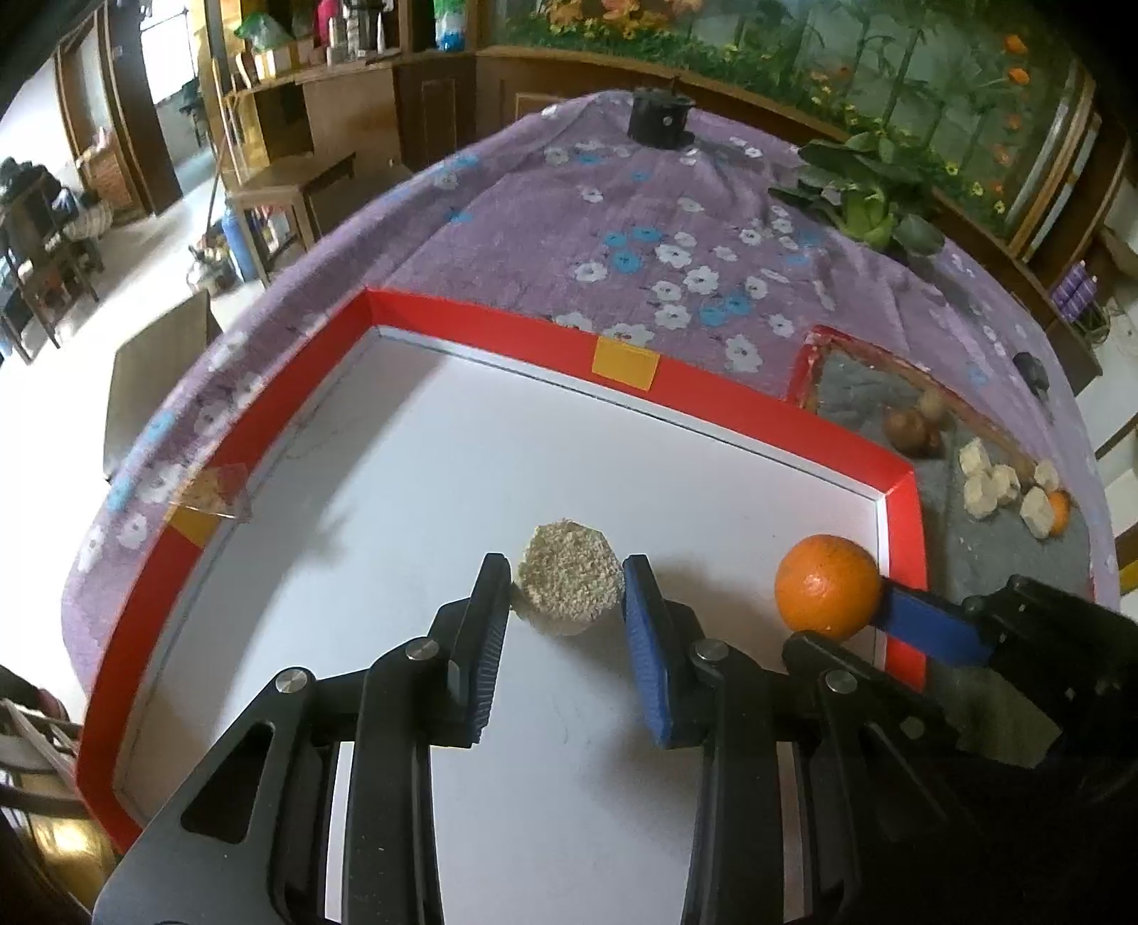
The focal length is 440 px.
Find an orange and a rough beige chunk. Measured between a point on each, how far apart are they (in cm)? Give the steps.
Orange: at (827, 585), depth ≈ 10.1 cm
Rough beige chunk: at (570, 588), depth ≈ 10.8 cm
Offset across the image ≈ 7.0 cm
Depth offset = 10.8 - 10.1 = 0.7 cm
Distance = √(offset across the image² + depth offset²) = √(7.0² + 0.7²) = 7.0 cm
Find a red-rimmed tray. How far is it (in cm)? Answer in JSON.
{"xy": [712, 406], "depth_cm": 16.7}
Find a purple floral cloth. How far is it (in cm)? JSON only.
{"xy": [641, 214], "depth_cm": 27.7}
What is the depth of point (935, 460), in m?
0.184
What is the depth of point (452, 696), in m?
0.070
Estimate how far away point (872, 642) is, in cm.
12.9
